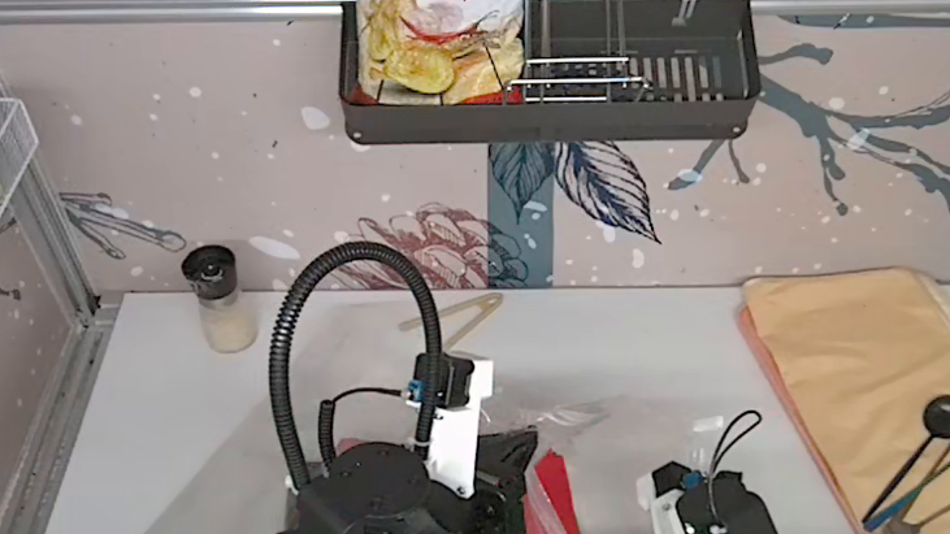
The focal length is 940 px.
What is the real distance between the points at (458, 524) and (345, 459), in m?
0.110
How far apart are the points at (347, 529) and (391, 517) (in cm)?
2.6
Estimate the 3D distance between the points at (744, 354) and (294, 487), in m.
0.783
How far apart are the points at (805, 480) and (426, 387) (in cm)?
63.0
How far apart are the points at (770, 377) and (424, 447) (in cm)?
65.9
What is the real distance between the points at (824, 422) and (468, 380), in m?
0.632
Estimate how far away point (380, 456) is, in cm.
54.5
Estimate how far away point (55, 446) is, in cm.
112.0
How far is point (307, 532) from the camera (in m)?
0.526
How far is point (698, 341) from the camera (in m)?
1.190
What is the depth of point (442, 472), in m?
0.631
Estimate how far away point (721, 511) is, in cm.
70.2
